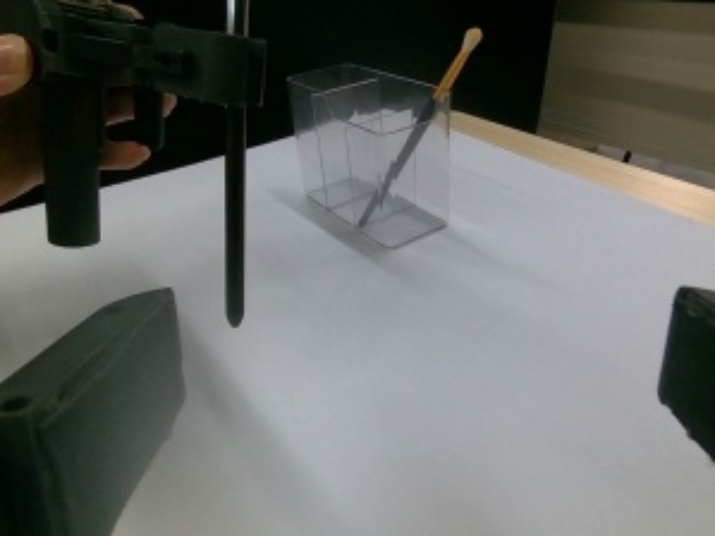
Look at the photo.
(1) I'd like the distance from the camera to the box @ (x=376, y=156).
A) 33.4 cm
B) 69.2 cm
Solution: A
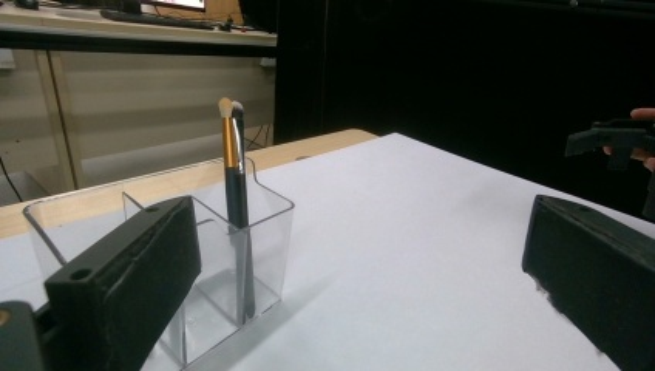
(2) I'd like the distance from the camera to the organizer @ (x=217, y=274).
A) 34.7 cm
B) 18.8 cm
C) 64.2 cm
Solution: B
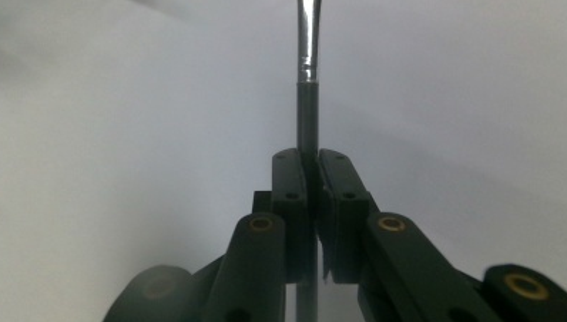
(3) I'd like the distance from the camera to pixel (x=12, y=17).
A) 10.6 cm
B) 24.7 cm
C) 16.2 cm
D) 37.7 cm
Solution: B
